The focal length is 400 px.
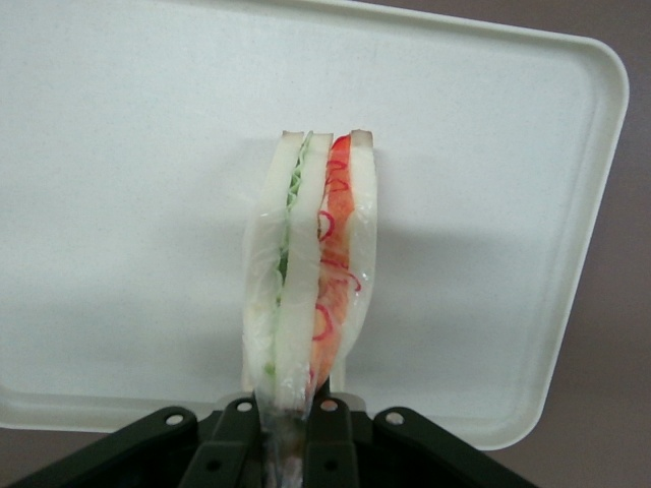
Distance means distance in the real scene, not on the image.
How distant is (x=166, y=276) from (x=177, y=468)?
0.509ft

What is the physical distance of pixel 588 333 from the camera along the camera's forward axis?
271mm

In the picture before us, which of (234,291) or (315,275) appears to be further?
(234,291)

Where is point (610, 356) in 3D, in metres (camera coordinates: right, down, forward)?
(0.200, 0.076, 0.277)

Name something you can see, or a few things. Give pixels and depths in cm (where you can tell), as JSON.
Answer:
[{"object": "clear wrap", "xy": [310, 275]}, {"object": "tray", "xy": [133, 202], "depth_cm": 23.1}]

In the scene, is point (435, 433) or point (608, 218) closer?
point (435, 433)

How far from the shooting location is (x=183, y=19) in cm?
20.9

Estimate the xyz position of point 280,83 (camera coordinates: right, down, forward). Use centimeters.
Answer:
(-2.7, -9.2, 22.0)

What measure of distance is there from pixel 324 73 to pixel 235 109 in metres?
0.054

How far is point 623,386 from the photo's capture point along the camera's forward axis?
284 millimetres

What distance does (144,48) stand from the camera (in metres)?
0.211

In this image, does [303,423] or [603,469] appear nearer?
[303,423]

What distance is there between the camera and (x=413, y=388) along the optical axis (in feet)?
0.894

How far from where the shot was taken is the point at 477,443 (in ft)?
0.925

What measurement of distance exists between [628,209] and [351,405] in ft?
0.765

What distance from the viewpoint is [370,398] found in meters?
0.272

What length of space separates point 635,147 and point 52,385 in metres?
0.398

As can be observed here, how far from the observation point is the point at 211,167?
0.229 metres
